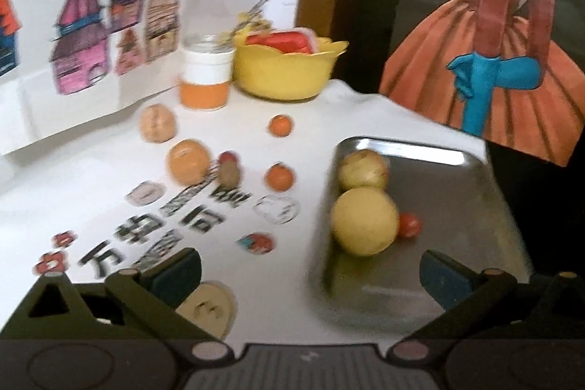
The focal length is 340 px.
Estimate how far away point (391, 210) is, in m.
0.277
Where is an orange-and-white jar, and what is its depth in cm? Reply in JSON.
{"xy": [206, 73], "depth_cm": 46.2}
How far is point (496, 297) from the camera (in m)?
0.077
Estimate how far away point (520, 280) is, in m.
0.257
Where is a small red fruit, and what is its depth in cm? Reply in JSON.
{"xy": [411, 226], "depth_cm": 30.7}
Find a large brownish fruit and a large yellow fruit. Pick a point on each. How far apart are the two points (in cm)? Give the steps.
Large brownish fruit: at (188, 159), depth ~ 31.8 cm
Large yellow fruit: at (365, 217), depth ~ 26.8 cm
Offset in the image plane ~ 16.9 cm
Depth offset = 31.8 - 26.8 = 5.0 cm
Straight-line distance = sqrt(offset in the image plane**2 + depth offset**2) = sqrt(16.9**2 + 5.0**2) = 17.6 cm
